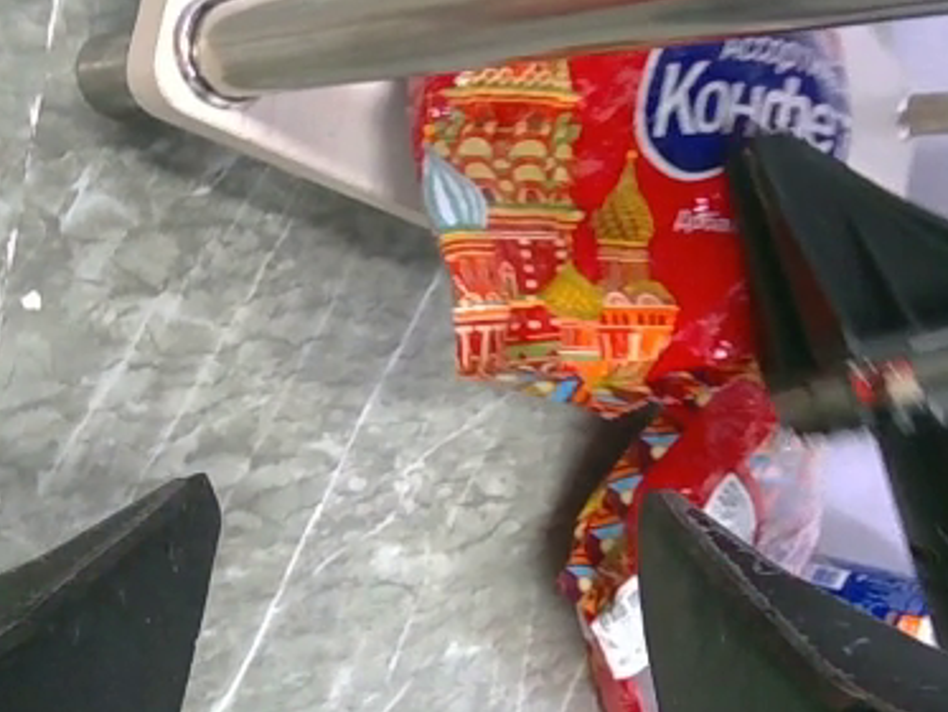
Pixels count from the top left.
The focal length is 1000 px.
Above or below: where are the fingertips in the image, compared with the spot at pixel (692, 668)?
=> Above
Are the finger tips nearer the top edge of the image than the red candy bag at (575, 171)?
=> No
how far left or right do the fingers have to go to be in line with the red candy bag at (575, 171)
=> Right by 3.9 cm
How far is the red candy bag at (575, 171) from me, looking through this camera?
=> 31.2 cm
